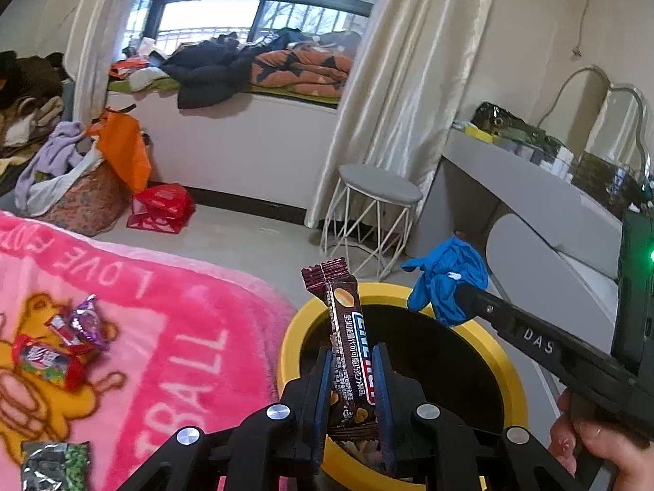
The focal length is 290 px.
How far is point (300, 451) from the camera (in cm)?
6.5
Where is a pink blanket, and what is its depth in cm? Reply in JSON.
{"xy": [196, 333], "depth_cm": 25.9}
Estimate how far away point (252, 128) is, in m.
1.23
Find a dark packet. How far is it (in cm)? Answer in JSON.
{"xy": [331, 281], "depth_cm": 13.8}
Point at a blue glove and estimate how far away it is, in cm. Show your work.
Position in the image: (452, 264)
Opposite edges: (407, 307), (485, 265)
Apparent size = √((485 − 407)² + (307 − 265)²) = 89 px
Actual size ≈ 7.4 cm
Distance = focal length × actual size / apparent size = 290 × 7.4 / 89 = 24.1 cm
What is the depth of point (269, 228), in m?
1.46
